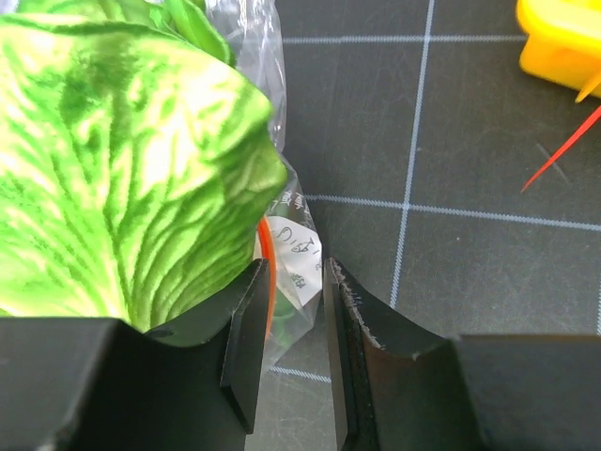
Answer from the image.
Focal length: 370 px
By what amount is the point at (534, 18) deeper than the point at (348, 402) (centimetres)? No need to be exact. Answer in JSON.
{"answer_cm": 8}

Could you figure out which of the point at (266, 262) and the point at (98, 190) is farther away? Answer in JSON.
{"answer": "point at (266, 262)"}

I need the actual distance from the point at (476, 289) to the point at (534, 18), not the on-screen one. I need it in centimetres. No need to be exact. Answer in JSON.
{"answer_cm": 13}

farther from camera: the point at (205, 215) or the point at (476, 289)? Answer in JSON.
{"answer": "point at (476, 289)"}

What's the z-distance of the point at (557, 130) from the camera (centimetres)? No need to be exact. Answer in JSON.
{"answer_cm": 20}

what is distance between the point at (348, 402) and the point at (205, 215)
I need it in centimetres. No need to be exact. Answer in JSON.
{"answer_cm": 6}

